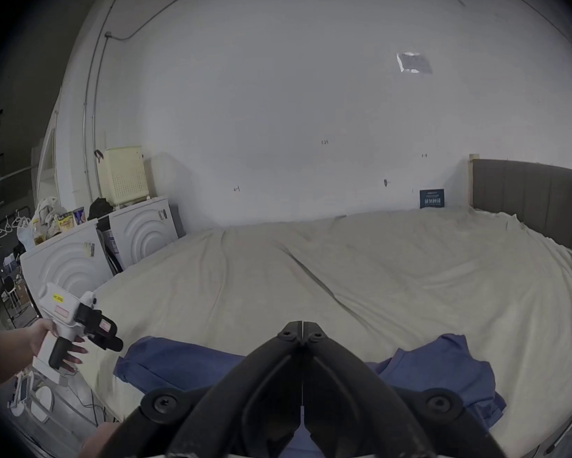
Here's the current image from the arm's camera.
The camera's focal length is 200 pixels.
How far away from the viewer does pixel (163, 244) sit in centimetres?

131.7 centimeters

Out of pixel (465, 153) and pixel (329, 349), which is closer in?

pixel (329, 349)

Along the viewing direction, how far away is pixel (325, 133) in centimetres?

108.3 centimeters

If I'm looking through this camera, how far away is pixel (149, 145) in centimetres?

146.9 centimeters

